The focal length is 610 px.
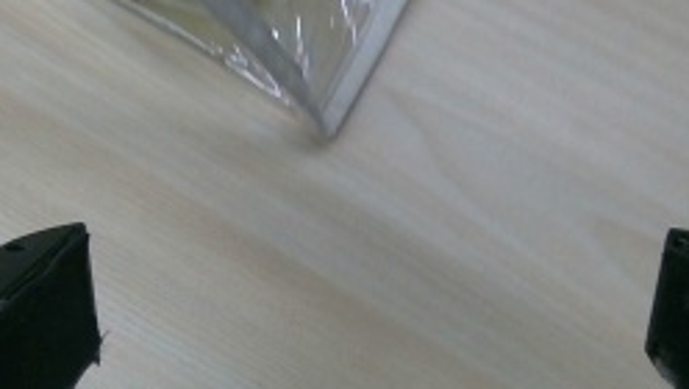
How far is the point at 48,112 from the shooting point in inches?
8.38

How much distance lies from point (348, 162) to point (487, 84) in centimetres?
5.8

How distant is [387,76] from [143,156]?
9.2cm

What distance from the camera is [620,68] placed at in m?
0.225

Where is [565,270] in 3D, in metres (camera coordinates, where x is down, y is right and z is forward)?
(0.027, 0.076, 0.212)

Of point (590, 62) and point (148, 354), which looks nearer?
point (148, 354)

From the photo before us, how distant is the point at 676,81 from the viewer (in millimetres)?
225

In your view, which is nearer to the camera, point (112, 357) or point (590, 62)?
point (112, 357)

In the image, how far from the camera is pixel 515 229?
0.699 ft

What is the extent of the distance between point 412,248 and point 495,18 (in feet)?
0.297

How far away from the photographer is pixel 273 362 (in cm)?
20.2

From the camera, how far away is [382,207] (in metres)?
0.212

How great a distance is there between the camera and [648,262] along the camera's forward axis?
21.3 cm

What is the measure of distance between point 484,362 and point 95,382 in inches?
5.18

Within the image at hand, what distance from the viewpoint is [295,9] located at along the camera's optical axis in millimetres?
219

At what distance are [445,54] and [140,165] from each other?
0.117 meters

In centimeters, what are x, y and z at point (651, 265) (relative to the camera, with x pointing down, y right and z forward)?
(2.5, 10.6, 21.3)

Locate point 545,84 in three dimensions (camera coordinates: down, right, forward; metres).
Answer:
(-0.039, 0.072, 0.222)

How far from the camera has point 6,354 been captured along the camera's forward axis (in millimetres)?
67

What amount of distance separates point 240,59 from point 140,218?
0.067 metres
